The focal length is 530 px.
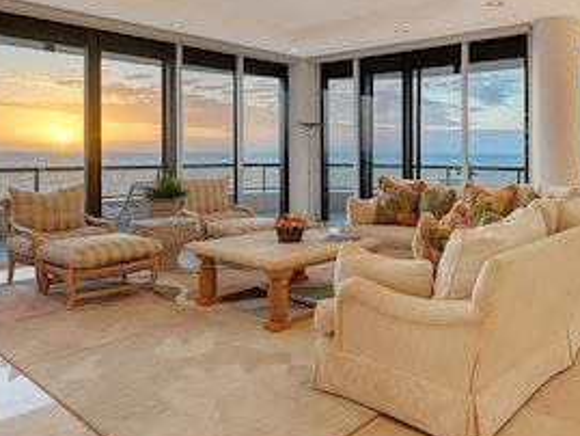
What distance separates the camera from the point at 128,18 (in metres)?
6.79

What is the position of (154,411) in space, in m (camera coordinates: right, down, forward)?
(-0.59, 0.90, 2.94)

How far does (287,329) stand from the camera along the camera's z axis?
3.99 meters

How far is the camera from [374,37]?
7088 mm

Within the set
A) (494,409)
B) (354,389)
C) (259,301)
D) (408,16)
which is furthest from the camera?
(408,16)

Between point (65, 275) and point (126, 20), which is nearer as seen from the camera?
point (65, 275)

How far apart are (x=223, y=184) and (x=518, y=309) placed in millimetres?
4915

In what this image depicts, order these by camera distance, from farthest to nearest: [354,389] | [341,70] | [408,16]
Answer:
[341,70] → [408,16] → [354,389]

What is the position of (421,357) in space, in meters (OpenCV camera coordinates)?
(0.61, 0.63, 2.44)

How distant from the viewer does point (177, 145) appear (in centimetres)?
773

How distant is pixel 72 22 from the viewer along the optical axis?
6845 millimetres

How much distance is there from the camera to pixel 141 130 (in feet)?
25.3

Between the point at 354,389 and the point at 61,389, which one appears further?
the point at 61,389

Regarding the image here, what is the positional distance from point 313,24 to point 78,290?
4.27 m

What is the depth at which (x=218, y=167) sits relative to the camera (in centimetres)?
870

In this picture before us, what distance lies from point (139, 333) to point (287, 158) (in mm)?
5585

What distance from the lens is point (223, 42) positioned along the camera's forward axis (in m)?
7.99

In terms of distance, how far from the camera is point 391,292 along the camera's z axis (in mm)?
2575

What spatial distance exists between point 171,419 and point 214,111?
20.3 feet

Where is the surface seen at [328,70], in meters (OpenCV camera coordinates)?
(0.70, -2.50, 8.90)

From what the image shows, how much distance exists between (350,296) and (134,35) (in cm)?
581

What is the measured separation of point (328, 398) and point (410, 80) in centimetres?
584

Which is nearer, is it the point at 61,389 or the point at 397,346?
the point at 397,346
